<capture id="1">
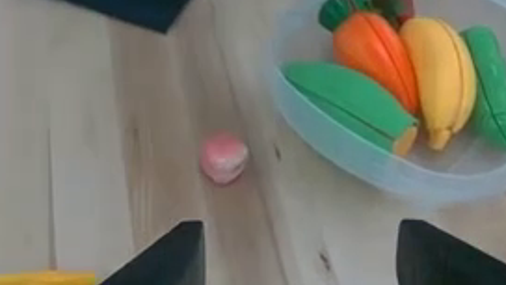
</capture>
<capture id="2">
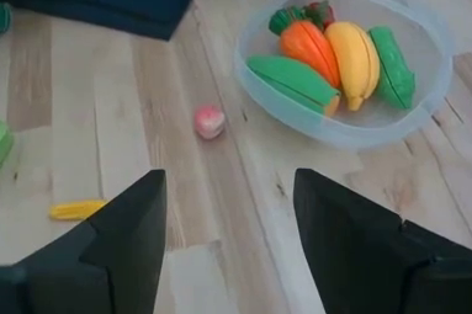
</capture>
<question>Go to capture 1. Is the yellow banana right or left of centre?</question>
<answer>Right.</answer>
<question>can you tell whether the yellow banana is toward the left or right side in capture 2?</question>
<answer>Right.</answer>
